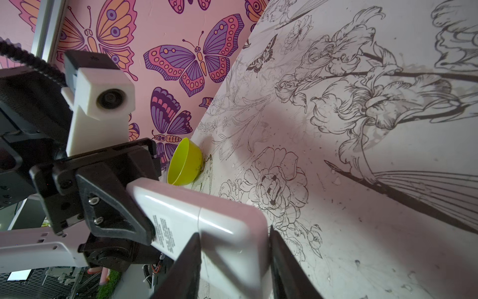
The gripper's vertical error to the cover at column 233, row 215, expressed in its own frame, is 20 mm up.
The lateral correction needed for the yellow-green bowl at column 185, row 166 is to the left.
Measured along the approach axis, the fingertips are short of the yellow-green bowl by 242 mm.
